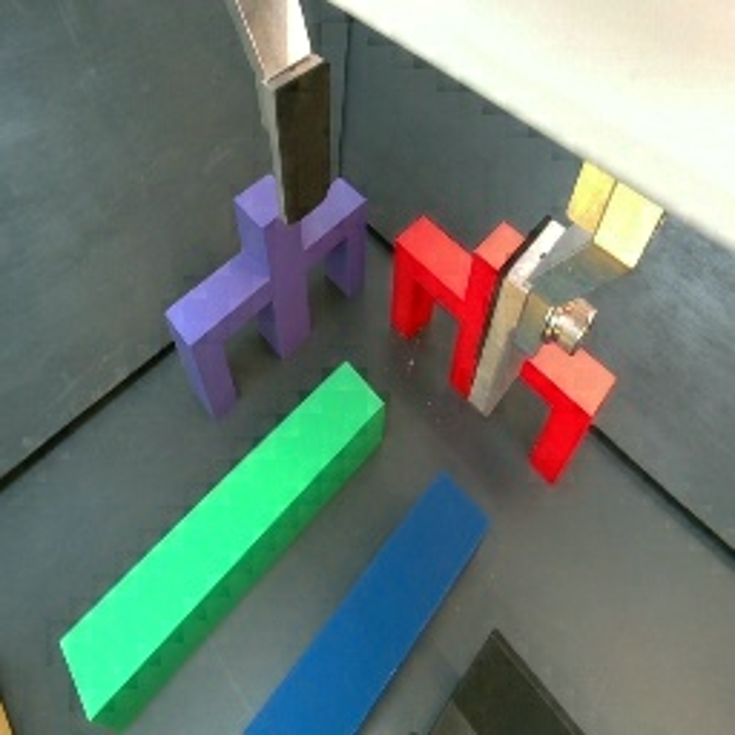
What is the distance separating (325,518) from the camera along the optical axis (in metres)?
0.296

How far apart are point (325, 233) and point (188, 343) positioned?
0.112 metres

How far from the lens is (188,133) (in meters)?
0.355

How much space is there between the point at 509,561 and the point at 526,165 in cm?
21.6

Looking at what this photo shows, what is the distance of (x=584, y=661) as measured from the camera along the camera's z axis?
256 mm

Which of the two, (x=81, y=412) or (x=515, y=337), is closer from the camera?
(x=515, y=337)

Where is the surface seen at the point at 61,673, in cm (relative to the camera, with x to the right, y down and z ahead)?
(-16.8, 12.9, 25.2)

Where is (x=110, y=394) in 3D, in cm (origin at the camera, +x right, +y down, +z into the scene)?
(-18.9, 1.4, 34.0)

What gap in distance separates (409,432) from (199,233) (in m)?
0.206

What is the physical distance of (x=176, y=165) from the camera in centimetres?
35.1

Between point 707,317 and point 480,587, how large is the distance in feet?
0.621

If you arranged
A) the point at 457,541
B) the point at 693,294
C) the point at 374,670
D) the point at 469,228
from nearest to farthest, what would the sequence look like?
the point at 374,670, the point at 457,541, the point at 693,294, the point at 469,228

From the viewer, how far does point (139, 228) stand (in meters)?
0.337

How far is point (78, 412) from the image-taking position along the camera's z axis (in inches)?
12.62

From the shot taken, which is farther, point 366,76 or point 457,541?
point 366,76

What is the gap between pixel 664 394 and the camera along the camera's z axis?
0.298 m

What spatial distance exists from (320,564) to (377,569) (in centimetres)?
5.2

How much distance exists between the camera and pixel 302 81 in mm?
159

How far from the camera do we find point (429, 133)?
38.9cm

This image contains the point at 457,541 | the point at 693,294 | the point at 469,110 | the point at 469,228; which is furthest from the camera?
the point at 469,228

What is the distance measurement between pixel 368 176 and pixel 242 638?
1.123ft

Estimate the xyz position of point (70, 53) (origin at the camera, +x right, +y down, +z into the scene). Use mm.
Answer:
(-202, -167, 311)

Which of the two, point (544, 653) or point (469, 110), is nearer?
point (544, 653)
